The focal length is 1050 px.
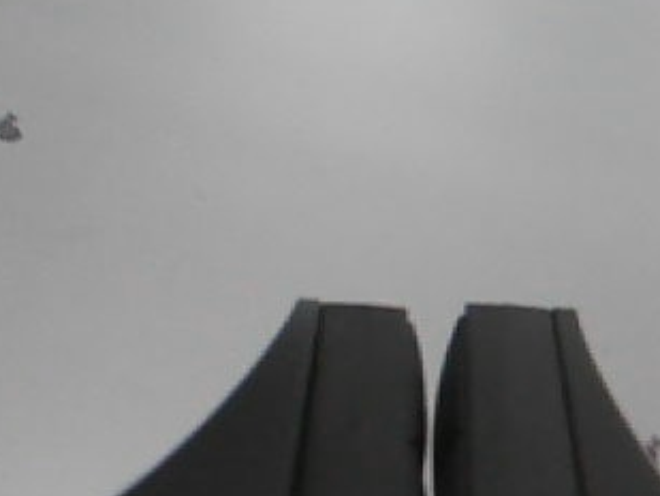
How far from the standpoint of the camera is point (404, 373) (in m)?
0.099

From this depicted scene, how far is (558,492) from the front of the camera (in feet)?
0.275

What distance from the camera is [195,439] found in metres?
0.089

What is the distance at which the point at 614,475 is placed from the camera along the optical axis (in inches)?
3.42

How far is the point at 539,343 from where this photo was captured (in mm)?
102

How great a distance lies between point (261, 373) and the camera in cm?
9.9

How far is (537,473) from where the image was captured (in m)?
0.086

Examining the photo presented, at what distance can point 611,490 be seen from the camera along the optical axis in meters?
0.085

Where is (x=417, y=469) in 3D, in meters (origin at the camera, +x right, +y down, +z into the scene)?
(0.007, 0.018, 0.089)

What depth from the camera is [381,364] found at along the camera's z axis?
3.94 inches
